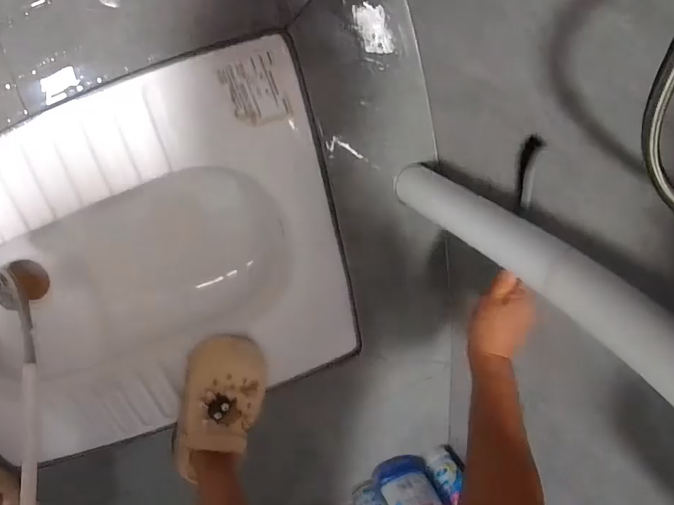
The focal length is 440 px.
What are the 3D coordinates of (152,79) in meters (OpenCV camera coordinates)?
(-0.170, -0.168, 0.373)

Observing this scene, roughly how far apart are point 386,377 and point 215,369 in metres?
0.280

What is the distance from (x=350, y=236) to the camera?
1.768 feet

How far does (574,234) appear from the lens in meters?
0.357

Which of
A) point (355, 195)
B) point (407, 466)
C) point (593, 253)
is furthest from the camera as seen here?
point (407, 466)

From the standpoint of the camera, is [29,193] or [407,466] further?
[407,466]

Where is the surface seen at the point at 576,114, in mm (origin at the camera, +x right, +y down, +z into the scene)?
(199, -109, 309)

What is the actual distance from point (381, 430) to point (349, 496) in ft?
0.623

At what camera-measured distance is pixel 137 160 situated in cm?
40.3

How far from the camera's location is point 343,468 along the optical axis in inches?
28.63

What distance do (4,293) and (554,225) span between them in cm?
54.1

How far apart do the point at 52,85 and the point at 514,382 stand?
52.8 centimetres

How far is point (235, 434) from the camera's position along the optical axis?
0.511 meters

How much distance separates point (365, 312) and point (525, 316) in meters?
0.226

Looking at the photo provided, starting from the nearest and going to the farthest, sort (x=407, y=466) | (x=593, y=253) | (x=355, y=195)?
(x=593, y=253), (x=355, y=195), (x=407, y=466)

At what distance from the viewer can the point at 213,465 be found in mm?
457

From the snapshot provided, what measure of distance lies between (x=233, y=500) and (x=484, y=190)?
0.435m

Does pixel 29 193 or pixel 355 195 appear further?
pixel 355 195

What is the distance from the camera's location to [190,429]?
1.636 feet

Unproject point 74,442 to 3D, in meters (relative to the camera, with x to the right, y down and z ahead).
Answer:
(-0.361, 0.276, 0.507)

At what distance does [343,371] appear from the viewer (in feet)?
2.070

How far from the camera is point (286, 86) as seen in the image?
0.433 metres
